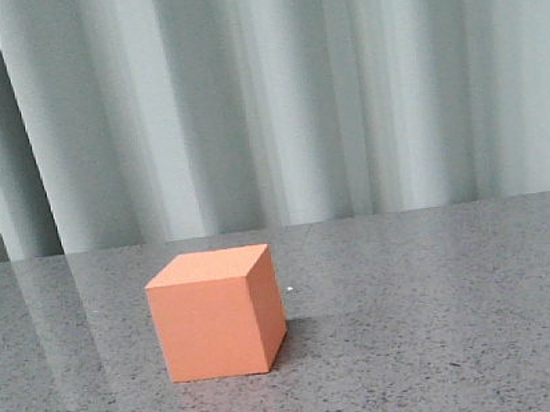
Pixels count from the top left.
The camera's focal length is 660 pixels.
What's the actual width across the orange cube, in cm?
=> 8.2cm
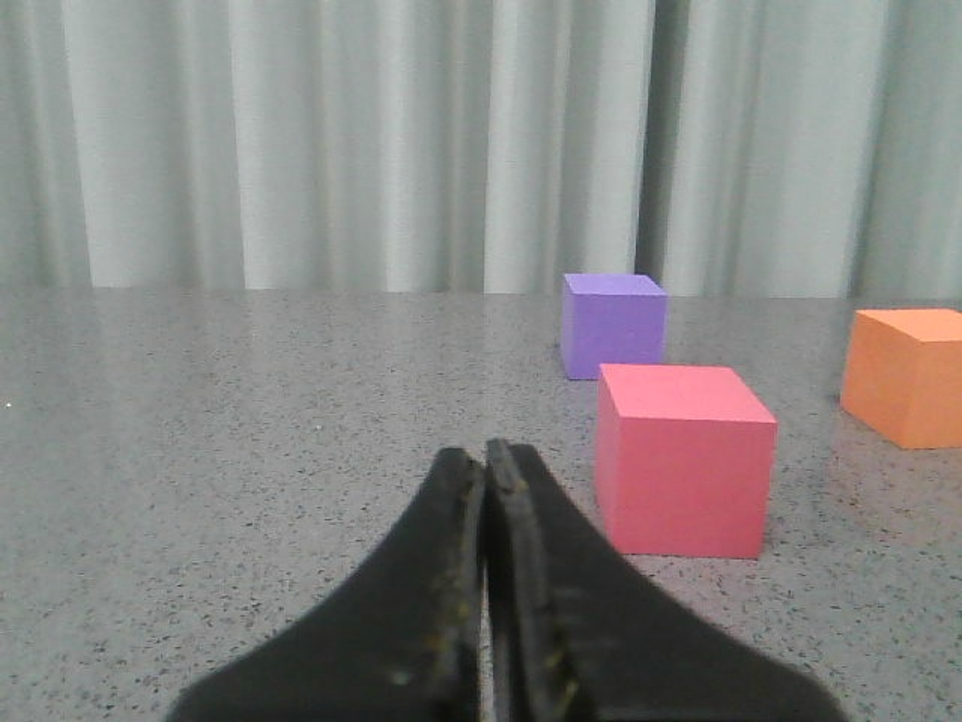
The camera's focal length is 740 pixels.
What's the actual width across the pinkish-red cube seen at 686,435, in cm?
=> 7.4cm
